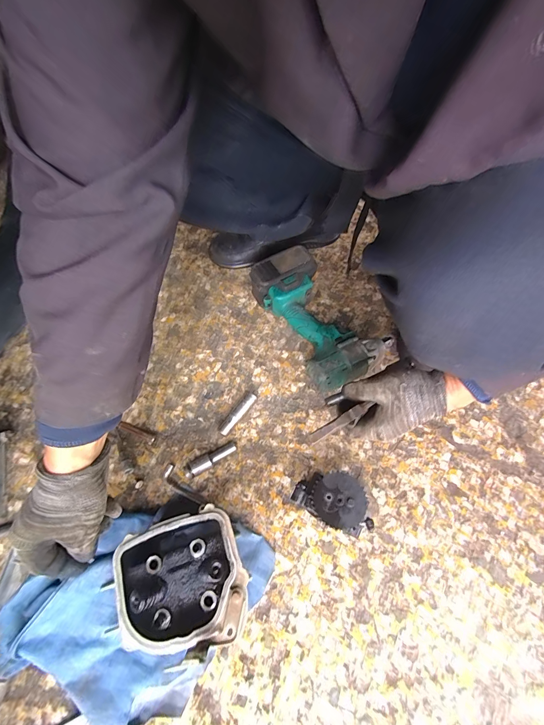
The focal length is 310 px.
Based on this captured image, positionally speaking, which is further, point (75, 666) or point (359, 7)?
point (75, 666)

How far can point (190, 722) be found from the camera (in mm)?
345

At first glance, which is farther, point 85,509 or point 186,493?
point 186,493

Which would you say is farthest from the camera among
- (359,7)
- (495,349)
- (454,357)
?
(454,357)

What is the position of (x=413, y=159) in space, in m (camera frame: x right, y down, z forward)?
(0.077, -0.111, 0.170)

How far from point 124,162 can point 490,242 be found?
0.717 feet

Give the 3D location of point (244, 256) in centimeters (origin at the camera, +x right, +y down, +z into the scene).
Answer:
(-5.2, -20.4, 60.1)

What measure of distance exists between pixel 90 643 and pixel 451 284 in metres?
0.521

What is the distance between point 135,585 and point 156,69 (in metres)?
0.462

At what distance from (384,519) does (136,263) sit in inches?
16.78

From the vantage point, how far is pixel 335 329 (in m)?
0.503

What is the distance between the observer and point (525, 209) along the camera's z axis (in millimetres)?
154

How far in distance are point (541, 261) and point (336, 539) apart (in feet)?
1.276

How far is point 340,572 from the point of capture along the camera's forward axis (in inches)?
15.65

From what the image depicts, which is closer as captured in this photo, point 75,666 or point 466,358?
point 466,358

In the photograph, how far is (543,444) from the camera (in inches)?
17.96

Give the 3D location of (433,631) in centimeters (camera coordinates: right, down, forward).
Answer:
(19.2, 31.9, 37.1)

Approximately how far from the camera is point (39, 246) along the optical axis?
22.5 cm

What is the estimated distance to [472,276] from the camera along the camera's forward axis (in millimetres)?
160

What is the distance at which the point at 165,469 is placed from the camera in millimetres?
459

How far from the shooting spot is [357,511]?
0.354m

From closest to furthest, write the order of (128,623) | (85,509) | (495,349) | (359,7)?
(359,7) → (495,349) → (85,509) → (128,623)

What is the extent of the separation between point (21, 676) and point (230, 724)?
0.252 metres
